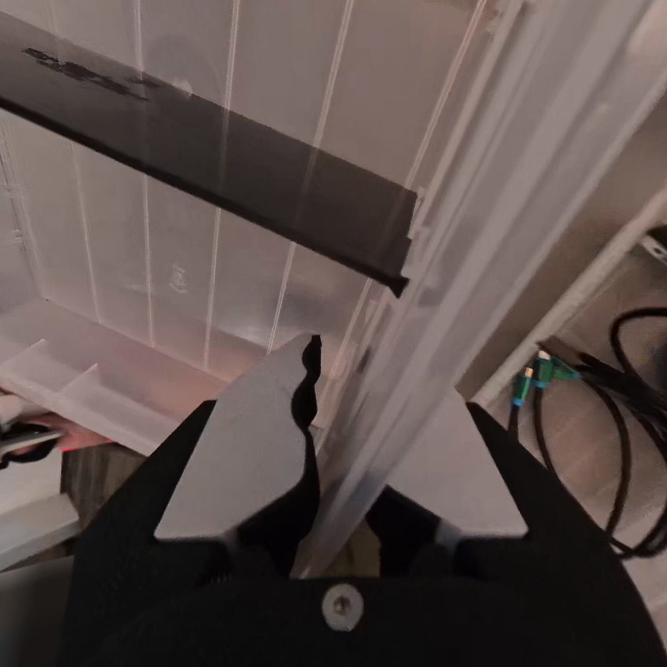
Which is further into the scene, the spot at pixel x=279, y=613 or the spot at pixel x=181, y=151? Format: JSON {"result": "spot at pixel x=181, y=151"}
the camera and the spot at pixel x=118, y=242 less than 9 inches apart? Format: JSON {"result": true}
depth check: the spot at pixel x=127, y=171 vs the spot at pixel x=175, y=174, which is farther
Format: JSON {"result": "spot at pixel x=127, y=171"}
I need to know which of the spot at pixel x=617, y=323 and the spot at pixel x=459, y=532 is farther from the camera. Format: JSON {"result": "spot at pixel x=617, y=323"}
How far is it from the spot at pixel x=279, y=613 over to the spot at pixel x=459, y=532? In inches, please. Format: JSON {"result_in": 1.3}
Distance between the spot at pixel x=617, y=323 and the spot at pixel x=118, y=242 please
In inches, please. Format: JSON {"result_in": 14.8}
